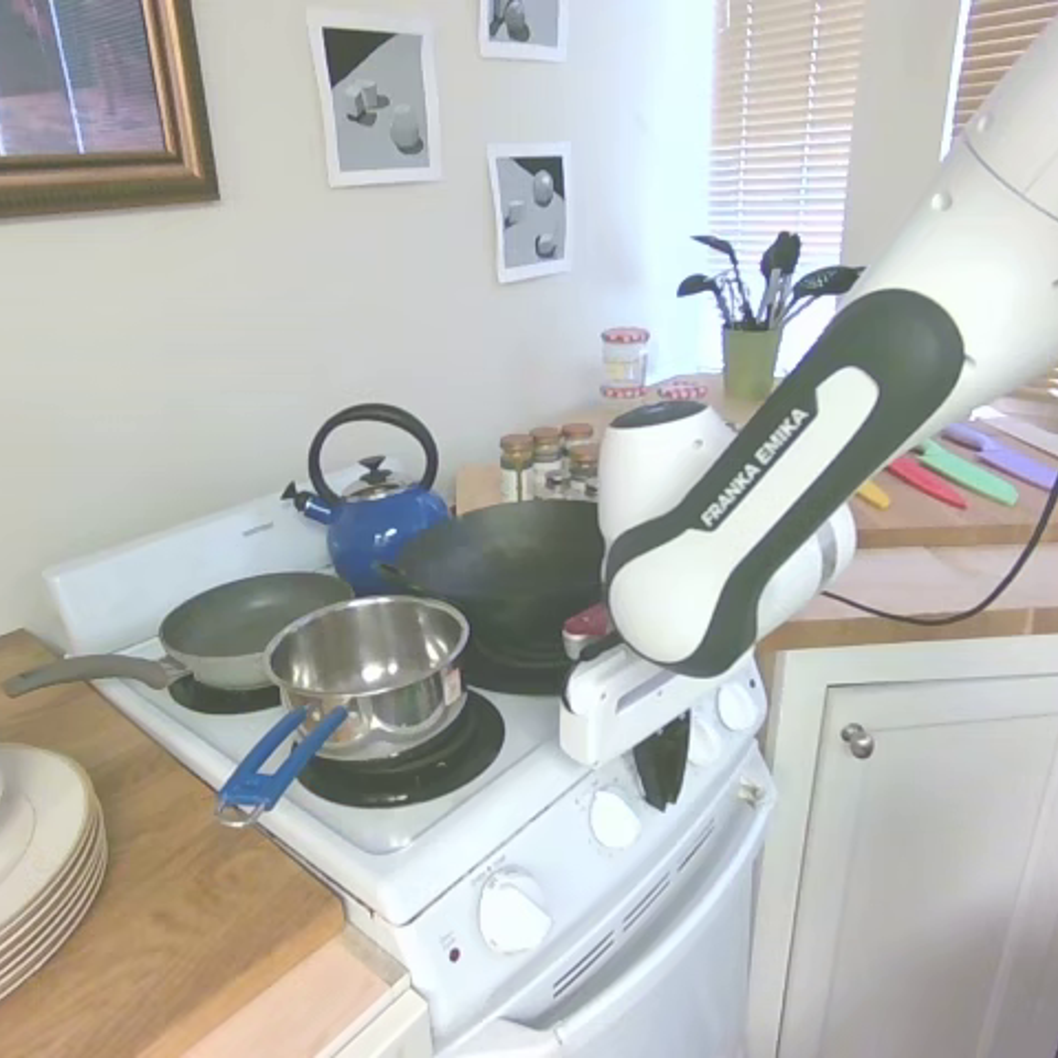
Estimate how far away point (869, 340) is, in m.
0.39
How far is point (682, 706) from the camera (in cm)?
69.5
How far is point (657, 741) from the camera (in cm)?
70.0
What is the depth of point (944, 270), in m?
0.38
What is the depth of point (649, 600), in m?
0.50
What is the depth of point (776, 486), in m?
0.44
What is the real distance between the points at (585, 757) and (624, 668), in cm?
7.2
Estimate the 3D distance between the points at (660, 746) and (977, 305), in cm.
43.0
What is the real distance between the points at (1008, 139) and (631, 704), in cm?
42.6
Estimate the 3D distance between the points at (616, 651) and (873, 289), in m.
0.33
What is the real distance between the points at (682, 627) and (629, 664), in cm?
15.6
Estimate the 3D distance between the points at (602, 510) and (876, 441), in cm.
24.7
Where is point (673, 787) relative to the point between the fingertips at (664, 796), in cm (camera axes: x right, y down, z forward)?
0.5, -1.1, -1.1
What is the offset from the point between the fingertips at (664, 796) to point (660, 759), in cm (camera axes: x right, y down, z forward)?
-1.3, -4.2, -3.8
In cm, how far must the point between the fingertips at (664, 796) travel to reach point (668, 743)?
6.6
